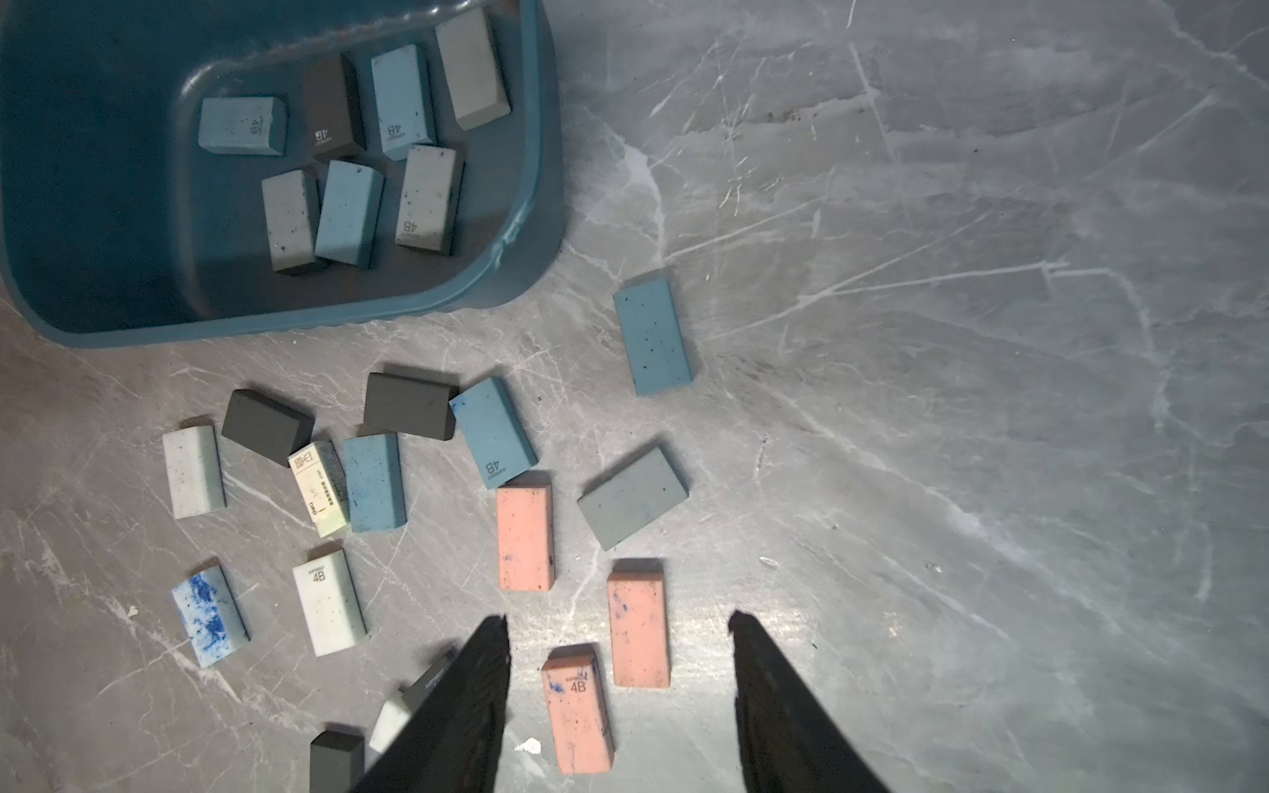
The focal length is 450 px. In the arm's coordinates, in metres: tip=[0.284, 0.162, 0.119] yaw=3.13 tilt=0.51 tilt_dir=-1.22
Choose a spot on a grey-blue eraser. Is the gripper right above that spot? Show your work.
Grey-blue eraser: at (645, 304)
Where the gripper would land: (669, 516)
Gap right in the picture ≈ -0.010 m
Gap up in the picture ≈ 0.086 m
Picture right, in the arm's axes = (cos(yaw), sin(yaw)) = (cos(3.13), sin(3.13)) = (-1.000, 0.012)
Picture up, in the arm's axes = (-sin(yaw), cos(yaw)) = (-0.012, -1.000)
Move = gap right × picture right + gap up × picture up = -0.010 × (-1.000, 0.012) + 0.086 × (-0.012, -1.000) = (0.009, -0.086) m
Target = tip + move = (0.284, 0.162) + (0.009, -0.086) = (0.293, 0.076) m
Length of the move = √(0.009² + (-0.086)²) = 0.086 m
Lined up (within 0.02 m)? 0.086 ≥ 0.02, so no
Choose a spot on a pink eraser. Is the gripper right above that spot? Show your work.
Pink eraser: at (570, 673)
Where the gripper would land: (669, 516)
Gap right in the picture ≈ -0.044 m
Gap up in the picture ≈ -0.069 m
Picture right, in the arm's axes = (cos(yaw), sin(yaw)) = (cos(3.13), sin(3.13)) = (-1.000, 0.012)
Picture up, in the arm's axes = (-sin(yaw), cos(yaw)) = (-0.012, -1.000)
Move = gap right × picture right + gap up × picture up = -0.044 × (-1.000, 0.012) + (-0.069) × (-0.012, -1.000) = (0.045, 0.068) m
Target = tip + move = (0.284, 0.162) + (0.045, 0.068) = (0.329, 0.230) m
Length of the move = √(0.045² + 0.068²) = 0.082 m
Lined up (within 0.02 m)? 0.082 ≥ 0.02, so no
